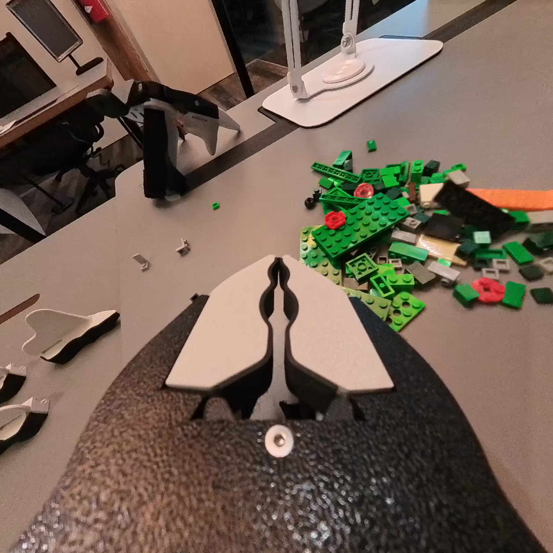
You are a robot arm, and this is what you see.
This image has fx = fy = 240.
From where this photo was taken, how far away is the spot at pixel <383, 111>?
1. 28.3 centimetres
2. 13.3 centimetres
3. 60.3 centimetres
1. 28.3 centimetres
Need the farther of the spot at pixel <250, 295> and the spot at pixel <275, 414> from the camera.
1. the spot at pixel <275, 414>
2. the spot at pixel <250, 295>
1. the spot at pixel <275, 414>
In three-dimensional space, how far apart are the spot at pixel <305, 81> and the spot at pixel <461, 198>?
1. 7.5 centimetres
2. 16.3 centimetres
3. 35.4 centimetres
3. 35.4 centimetres
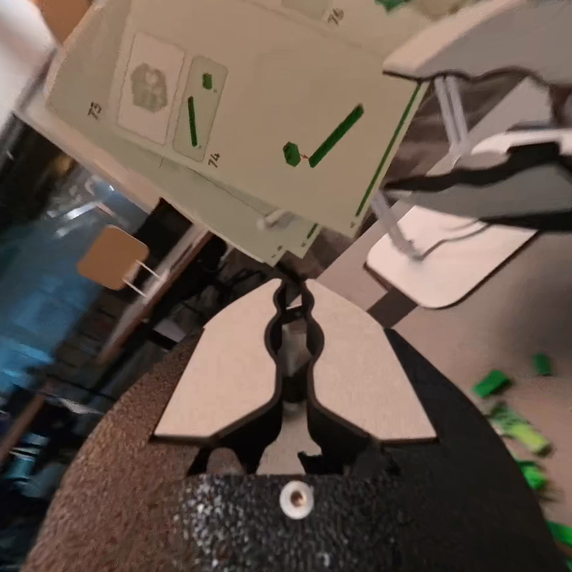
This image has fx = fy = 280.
From where this photo was taken, how far away is the spot at pixel <286, 435>?
1. 32.4 centimetres
2. 23.1 centimetres
1. 32.4 centimetres
Need the farther of the spot at pixel <133, 310> and the spot at pixel <478, 191> from the camera.
1. the spot at pixel <478, 191>
2. the spot at pixel <133, 310>
2. the spot at pixel <133, 310>
In three-dimensional space, how far apart are the spot at pixel <114, 257> and the spot at pixel <502, 348>?
1. 176.4 centimetres
2. 99.1 centimetres
3. 55.7 centimetres
1. 176.4 centimetres
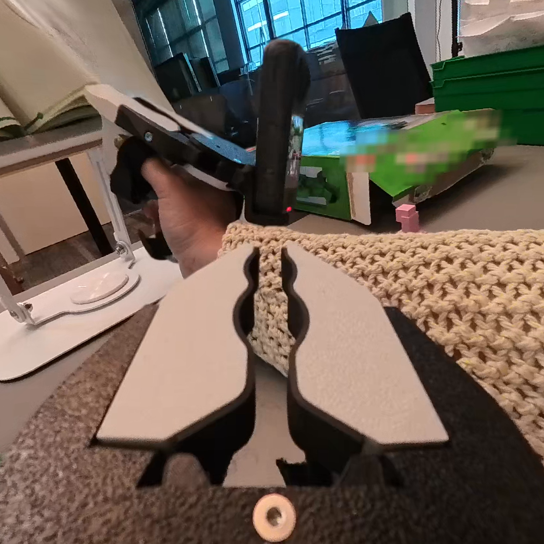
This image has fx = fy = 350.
From where this photo was taken, how far away is the spot at pixel <27, 416>?
1. 11.7 centimetres
2. 2.6 centimetres
3. 5.5 centimetres
4. 24.7 centimetres
4. 24.7 centimetres
Need the farther of the spot at pixel <394, 321> and the spot at pixel <99, 118> from the camera.
1. the spot at pixel <99, 118>
2. the spot at pixel <394, 321>
1. the spot at pixel <99, 118>
In three-dimensional space, how far apart are the spot at pixel <61, 29> and the spot at pixel <40, 436>?
1. 57.1 centimetres
2. 39.5 centimetres
2. 39.5 centimetres
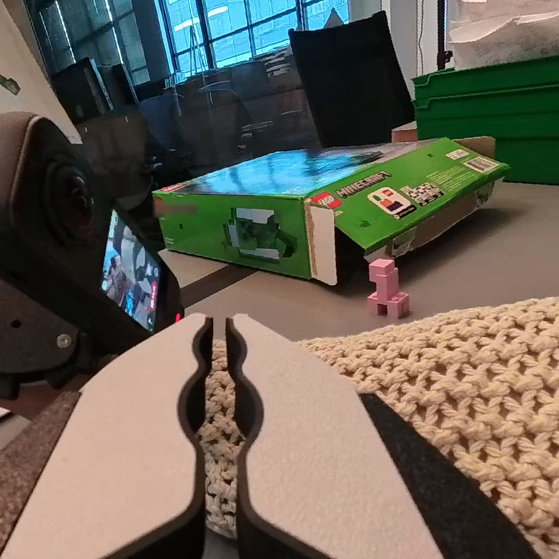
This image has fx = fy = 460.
From where this photo was taken, how far away is the spot at pixel <240, 204>?
1. 75.5 centimetres
2. 46.4 centimetres
2. 46.4 centimetres
Need the farther of the spot at pixel <74, 525> and the spot at pixel <310, 156> from the camera.
1. the spot at pixel <74, 525>
2. the spot at pixel <310, 156>
2. the spot at pixel <310, 156>
In three-dimensional space, how far apart are the spot at pixel <240, 204> and the spot at pixel <74, 525>?
1. 41.8 centimetres
2. 84.9 centimetres
1. 41.8 centimetres
